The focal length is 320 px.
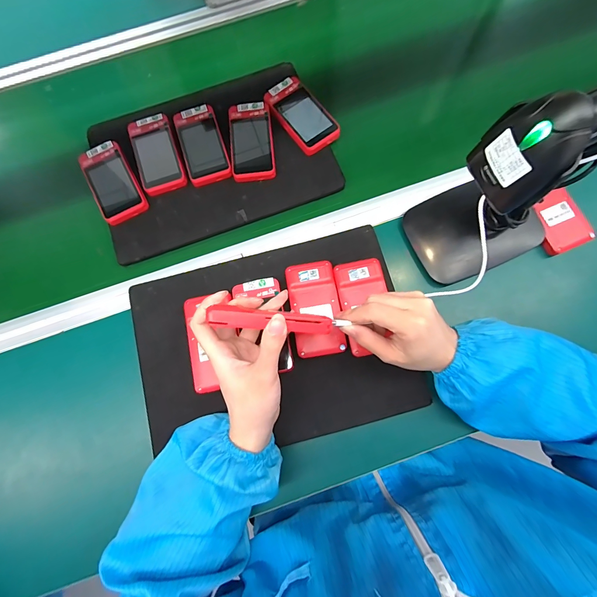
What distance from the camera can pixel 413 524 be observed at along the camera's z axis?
0.267 m

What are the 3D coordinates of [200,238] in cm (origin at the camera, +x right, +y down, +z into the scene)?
(-14.1, -8.7, 46.8)

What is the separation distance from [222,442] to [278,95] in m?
0.488

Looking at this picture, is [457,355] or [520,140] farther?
[457,355]

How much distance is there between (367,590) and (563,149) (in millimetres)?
353

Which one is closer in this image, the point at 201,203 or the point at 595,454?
the point at 595,454

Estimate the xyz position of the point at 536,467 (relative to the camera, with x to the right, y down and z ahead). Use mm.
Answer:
(236, 167, 321)

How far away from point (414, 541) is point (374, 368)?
185 millimetres

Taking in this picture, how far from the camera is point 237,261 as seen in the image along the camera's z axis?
453 mm

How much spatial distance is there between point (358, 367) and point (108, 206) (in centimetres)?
41.3

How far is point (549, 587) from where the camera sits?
207 millimetres

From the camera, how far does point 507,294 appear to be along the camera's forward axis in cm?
42.8

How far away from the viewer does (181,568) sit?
0.312 m

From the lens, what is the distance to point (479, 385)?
1.092 feet

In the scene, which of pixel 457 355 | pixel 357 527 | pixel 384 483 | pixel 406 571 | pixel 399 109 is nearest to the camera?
pixel 406 571

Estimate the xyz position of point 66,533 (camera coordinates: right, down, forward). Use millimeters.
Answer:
(-281, 285, 393)

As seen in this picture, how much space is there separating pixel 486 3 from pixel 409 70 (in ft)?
0.661

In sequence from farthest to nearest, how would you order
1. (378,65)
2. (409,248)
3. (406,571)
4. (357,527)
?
(378,65) > (409,248) > (357,527) > (406,571)

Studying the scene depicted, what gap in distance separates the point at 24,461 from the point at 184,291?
28.8 cm

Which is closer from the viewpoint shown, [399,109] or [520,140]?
[520,140]

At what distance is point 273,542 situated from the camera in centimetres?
33.5

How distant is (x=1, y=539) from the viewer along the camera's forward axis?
0.382 metres

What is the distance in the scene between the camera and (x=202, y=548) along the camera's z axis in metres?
0.320
